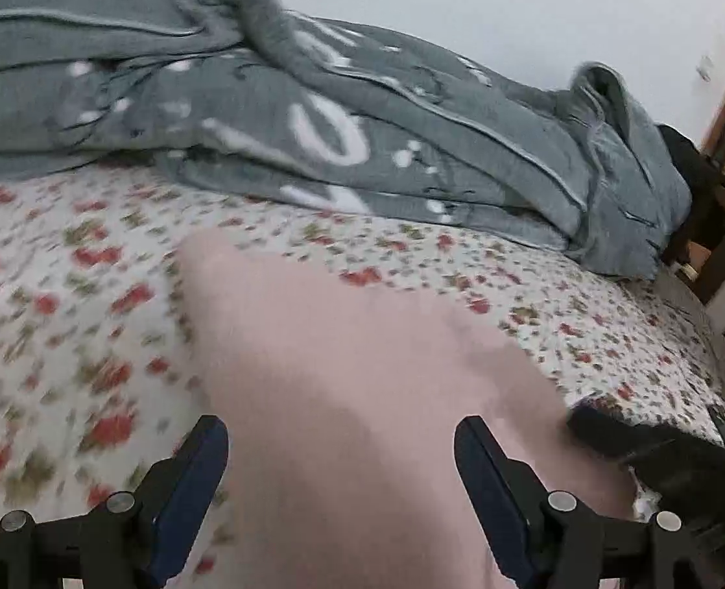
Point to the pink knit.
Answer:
(348, 420)

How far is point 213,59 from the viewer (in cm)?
32.4

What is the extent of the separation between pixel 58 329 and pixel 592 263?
71.8 cm

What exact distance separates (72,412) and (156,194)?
249 mm

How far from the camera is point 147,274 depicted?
26.7cm

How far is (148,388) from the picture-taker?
7.70 inches

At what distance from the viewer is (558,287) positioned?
50.1cm

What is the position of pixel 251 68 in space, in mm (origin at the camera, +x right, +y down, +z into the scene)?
(-106, -227, 341)

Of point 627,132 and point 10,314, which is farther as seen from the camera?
point 627,132

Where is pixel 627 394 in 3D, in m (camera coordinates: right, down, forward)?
(0.282, 0.100, 0.345)

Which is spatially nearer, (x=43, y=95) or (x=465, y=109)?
(x=43, y=95)

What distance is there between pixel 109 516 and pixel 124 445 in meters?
0.12

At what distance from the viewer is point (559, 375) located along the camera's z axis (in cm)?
33.8

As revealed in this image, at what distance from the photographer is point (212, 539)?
0.14 m

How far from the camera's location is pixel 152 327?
0.756ft

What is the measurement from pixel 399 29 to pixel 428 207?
41.6 cm

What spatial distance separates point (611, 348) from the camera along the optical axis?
426 mm
